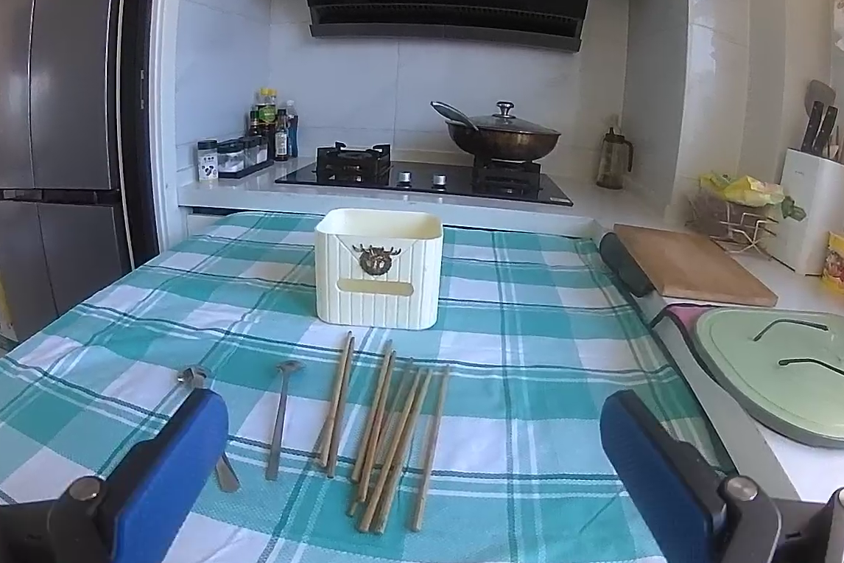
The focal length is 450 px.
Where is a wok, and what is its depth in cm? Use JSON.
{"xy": [499, 134], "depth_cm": 107.6}
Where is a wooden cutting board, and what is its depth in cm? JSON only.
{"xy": [683, 264], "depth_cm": 63.5}
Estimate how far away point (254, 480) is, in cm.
32.2
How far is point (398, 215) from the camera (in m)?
0.652
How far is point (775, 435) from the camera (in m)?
0.281
